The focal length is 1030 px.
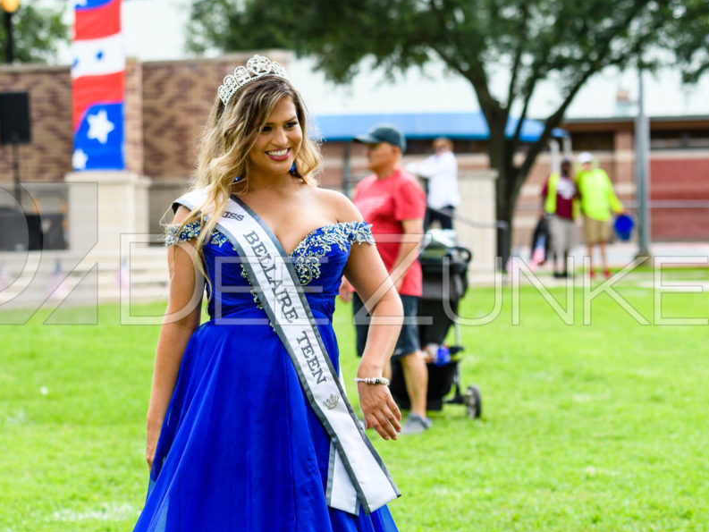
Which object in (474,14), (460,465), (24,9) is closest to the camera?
(460,465)

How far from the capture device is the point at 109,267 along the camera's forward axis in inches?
626

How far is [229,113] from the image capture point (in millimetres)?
3145

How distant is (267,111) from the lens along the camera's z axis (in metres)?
3.09

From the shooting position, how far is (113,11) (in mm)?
16194

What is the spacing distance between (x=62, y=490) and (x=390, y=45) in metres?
17.7

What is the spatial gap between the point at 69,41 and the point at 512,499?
111 ft

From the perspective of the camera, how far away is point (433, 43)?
2183 cm

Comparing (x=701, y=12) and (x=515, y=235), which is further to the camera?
(x=515, y=235)

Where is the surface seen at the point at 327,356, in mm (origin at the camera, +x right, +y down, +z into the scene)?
(-81, 271, 3104)

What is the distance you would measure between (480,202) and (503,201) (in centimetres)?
389

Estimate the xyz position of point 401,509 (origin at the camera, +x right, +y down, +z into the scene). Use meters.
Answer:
(0.24, 1.21, 5.14)

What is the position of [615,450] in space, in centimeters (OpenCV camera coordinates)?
(162, 114, 638)

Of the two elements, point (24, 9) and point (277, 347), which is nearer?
point (277, 347)

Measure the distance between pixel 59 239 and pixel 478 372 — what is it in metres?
11.4

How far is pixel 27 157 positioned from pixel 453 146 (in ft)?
66.6

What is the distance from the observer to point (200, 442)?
299 centimetres

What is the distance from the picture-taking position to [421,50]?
23443mm

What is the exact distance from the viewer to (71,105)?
71.2 ft

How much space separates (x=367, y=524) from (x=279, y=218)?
3.17 feet

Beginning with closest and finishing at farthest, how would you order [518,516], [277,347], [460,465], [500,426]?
1. [277,347]
2. [518,516]
3. [460,465]
4. [500,426]

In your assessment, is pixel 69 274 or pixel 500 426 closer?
pixel 500 426

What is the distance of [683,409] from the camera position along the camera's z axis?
25.0 feet
